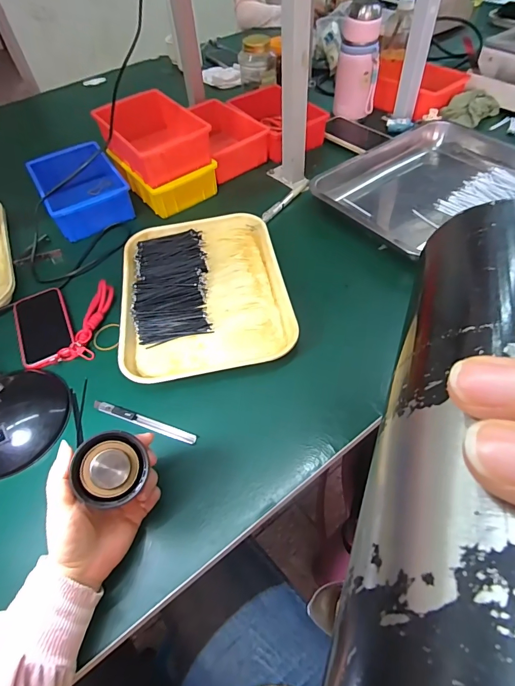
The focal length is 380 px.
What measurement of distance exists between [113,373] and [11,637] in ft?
0.905

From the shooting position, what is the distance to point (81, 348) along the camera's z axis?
50.3cm

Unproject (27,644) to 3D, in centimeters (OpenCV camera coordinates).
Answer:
(-16.7, 21.9, 27.7)

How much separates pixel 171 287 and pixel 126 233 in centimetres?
18.8

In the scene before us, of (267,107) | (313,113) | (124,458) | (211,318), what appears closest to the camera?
(124,458)

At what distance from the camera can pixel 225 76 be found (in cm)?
99.8

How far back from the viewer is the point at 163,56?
44.15 inches

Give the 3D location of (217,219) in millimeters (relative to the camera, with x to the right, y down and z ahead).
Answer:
(-68, -209, 645)

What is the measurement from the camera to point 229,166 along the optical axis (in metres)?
0.721

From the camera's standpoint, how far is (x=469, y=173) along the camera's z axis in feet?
2.260

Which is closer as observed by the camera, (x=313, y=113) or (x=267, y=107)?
(x=313, y=113)

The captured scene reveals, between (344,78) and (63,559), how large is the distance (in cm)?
91.9

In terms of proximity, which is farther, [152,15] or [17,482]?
[152,15]

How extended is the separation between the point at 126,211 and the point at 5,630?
1.946ft

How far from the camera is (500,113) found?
0.830m

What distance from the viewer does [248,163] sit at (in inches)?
29.02

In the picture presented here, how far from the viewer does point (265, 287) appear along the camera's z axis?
559 mm

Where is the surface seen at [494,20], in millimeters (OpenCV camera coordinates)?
(744, -1012, 1196)

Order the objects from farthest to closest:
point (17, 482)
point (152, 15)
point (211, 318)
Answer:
point (152, 15), point (211, 318), point (17, 482)

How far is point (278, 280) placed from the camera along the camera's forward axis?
553 millimetres

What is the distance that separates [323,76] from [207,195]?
588 mm

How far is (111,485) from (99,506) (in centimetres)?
1.8
